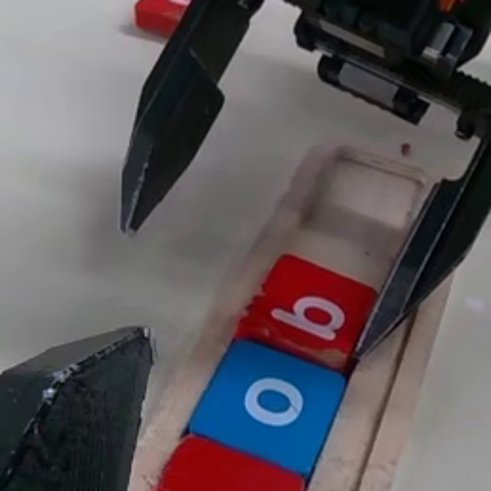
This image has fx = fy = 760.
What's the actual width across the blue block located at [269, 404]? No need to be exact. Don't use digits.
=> three centimetres
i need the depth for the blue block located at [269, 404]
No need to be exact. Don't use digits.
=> eighteen centimetres
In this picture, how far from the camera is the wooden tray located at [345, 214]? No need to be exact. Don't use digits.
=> twenty-four centimetres
